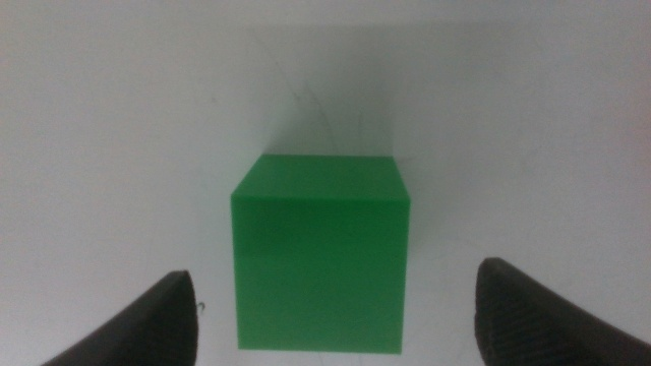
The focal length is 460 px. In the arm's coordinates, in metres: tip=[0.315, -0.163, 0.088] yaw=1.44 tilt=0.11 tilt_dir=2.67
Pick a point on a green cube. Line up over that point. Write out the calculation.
Green cube: pixel (320, 252)
Spot straight below the gripper: (338, 287)
Offset right in the image ≈ -0.004 m
Offset up in the image ≈ 0.011 m
Image right, in the arm's axes = (cos(yaw), sin(yaw)) = (cos(1.44), sin(1.44)) = (0.130, 0.991)
Image up, in the arm's axes = (-sin(yaw), cos(yaw)) = (-0.991, 0.130)
Move = offset right × image right + offset up × image up = -0.004 × (0.130, 0.991) + 0.011 × (-0.991, 0.130) = (-0.011, -0.003) m
Goal = tip + move = (0.315, -0.163) + (-0.011, -0.003) = (0.304, -0.166) m
Length of the move = √((-0.011)² + (-0.003)²) = 0.011 m
Lined up to begin with (within 0.02 m)? 0.011 < 0.02, so yes
